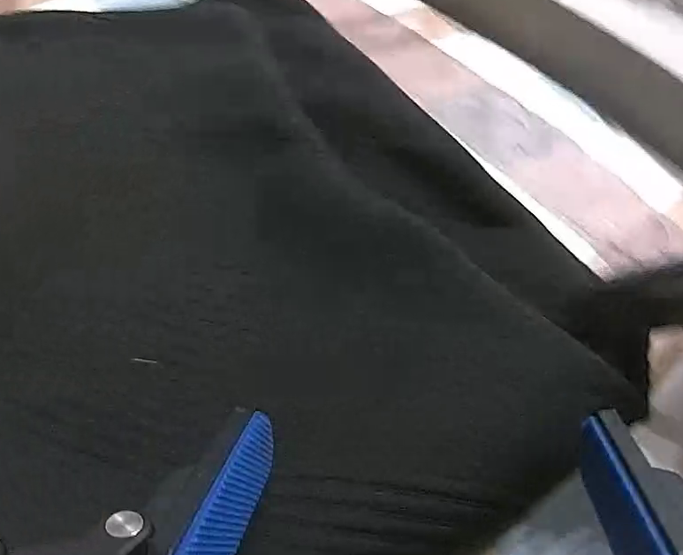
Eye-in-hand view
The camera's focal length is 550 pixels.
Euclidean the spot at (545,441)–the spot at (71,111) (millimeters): 269
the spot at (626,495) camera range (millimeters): 82
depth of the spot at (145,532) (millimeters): 77
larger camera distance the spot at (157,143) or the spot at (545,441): spot at (157,143)
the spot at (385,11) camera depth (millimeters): 428
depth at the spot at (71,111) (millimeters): 256
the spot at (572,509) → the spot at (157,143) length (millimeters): 235
